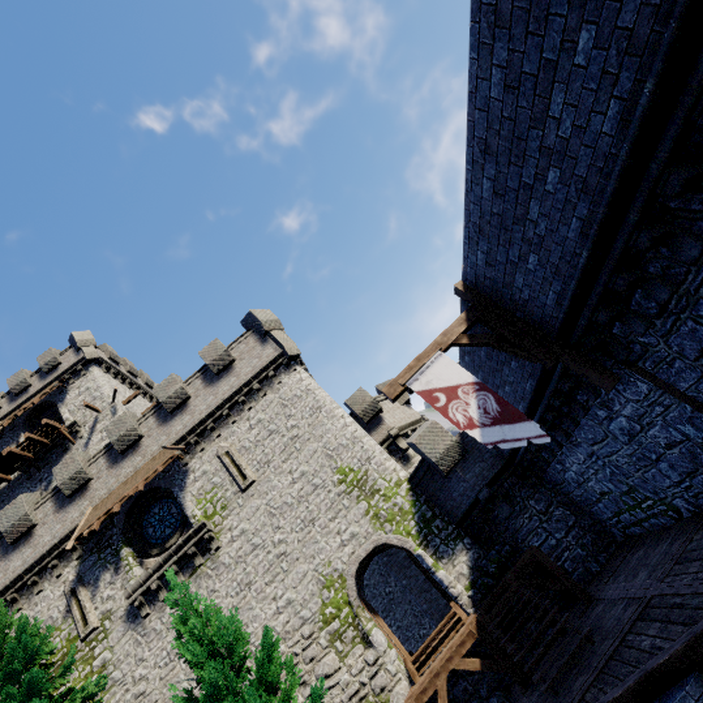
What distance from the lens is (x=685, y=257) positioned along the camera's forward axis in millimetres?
5904

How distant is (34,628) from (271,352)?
14244 mm

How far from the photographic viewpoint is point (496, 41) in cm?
541

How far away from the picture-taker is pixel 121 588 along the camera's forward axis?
61.4 ft

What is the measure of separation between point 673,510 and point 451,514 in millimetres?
8079

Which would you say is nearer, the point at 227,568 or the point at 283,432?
the point at 227,568

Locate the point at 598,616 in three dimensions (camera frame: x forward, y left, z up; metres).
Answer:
(11.49, -6.56, -7.02)

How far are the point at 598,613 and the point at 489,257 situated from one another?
10210 mm

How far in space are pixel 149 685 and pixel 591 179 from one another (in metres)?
21.9

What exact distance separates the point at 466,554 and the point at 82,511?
17.8 metres

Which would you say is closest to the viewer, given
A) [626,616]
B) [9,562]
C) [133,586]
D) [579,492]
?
[626,616]

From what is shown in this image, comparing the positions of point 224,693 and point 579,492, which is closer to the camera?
point 224,693

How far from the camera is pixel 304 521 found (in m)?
18.6

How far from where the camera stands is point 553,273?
25.1ft

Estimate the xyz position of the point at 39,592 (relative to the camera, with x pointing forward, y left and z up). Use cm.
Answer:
(1930, 1400, -1079)

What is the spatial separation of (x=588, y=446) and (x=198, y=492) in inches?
656

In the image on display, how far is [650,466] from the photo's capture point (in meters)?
10.5

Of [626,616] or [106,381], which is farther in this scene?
[106,381]

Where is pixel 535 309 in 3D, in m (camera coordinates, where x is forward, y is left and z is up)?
(8.83, -3.90, 0.90)

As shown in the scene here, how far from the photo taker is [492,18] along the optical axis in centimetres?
524

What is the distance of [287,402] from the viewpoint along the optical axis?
70.9 feet

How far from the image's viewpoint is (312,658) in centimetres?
1589

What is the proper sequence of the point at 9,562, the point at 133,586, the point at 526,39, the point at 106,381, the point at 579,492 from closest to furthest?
the point at 526,39, the point at 579,492, the point at 133,586, the point at 9,562, the point at 106,381
